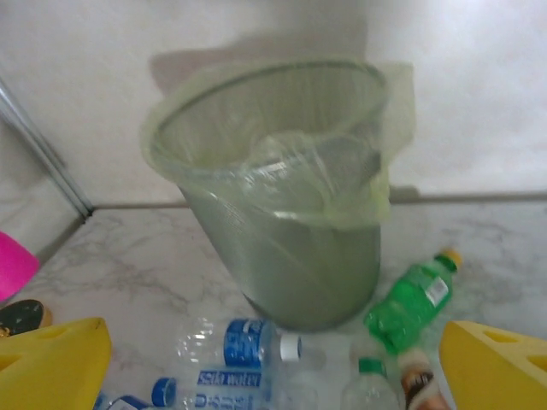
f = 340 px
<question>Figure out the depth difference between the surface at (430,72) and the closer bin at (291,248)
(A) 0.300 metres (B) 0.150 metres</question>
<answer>(B)</answer>
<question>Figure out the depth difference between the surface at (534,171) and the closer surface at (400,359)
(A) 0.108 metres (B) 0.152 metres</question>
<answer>(B)</answer>
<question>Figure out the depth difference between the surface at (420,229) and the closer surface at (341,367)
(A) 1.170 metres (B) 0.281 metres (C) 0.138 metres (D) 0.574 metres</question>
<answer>(C)</answer>
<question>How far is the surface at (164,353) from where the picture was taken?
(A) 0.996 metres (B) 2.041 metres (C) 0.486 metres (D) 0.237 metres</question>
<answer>(C)</answer>
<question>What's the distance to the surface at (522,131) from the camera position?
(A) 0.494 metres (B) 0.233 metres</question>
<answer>(A)</answer>
